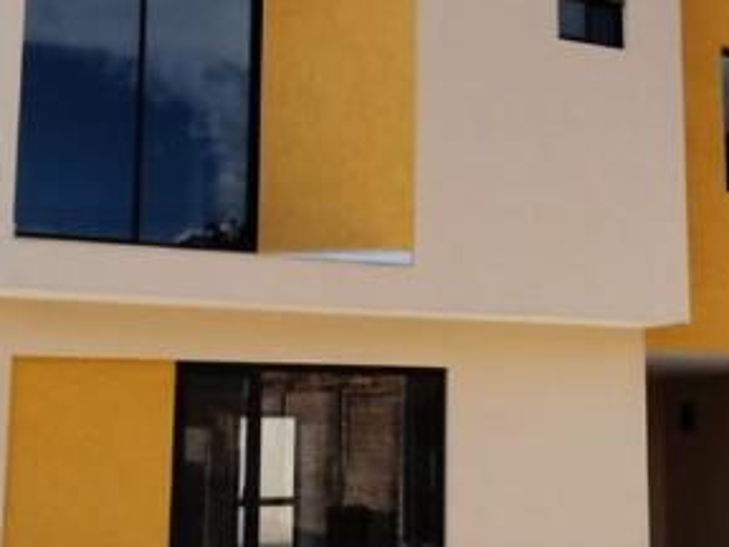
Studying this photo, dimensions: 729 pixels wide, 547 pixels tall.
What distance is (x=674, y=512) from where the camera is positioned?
50.9ft

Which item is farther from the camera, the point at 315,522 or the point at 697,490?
the point at 697,490

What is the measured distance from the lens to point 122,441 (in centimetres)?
835

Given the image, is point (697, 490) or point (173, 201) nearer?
point (173, 201)

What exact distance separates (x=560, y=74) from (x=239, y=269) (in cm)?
307

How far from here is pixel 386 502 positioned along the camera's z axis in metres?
9.09

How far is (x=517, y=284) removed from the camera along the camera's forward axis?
893cm

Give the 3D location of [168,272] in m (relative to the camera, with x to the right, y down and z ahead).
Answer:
(-1.27, -0.01, 8.03)

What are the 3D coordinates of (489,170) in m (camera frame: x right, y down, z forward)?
(0.96, -0.77, 8.99)

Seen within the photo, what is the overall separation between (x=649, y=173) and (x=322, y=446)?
336 cm

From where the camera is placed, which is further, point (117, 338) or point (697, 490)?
point (697, 490)

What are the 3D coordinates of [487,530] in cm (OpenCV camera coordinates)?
(96, 197, 922)

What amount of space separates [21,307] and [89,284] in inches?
27.1

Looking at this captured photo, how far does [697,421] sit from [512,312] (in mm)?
7358

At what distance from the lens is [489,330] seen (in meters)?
9.40

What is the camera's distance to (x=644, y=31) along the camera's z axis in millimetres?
9687

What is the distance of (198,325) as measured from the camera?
28.2ft

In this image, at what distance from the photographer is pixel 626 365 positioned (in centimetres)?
980

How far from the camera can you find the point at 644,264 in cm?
930

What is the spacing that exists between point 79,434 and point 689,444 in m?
9.45

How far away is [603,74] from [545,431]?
2.88 metres
